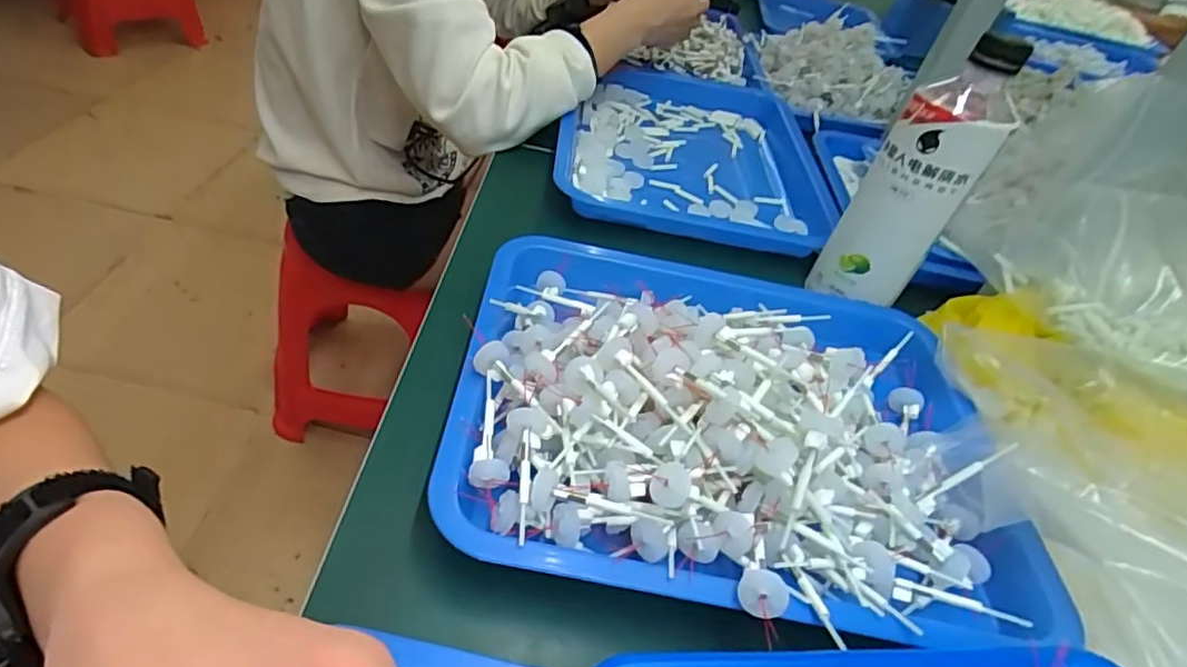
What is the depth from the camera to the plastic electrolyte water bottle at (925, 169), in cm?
45.8
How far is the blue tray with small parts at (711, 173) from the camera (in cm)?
68.5
